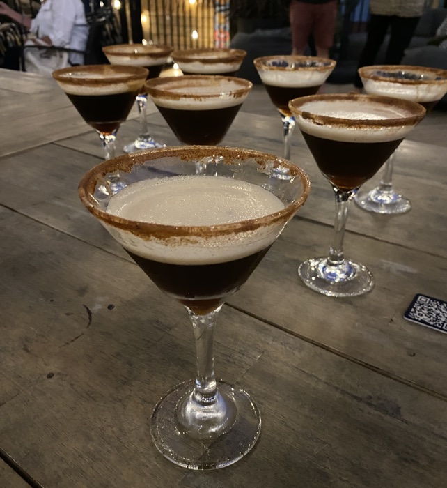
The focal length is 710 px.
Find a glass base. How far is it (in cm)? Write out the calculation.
Pixel: (205, 445)
Edge pixels: (150, 431), (259, 430)
Apparent size = √((259 − 150)² + (431 − 430)²) = 109 px
Actual size ≈ 6.0 cm
Distance = focal length × actual size / apparent size = 710 × 6.0 / 109 = 39.1 cm
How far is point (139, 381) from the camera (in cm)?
42.1
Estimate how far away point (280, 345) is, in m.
0.44
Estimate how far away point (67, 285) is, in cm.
50.8
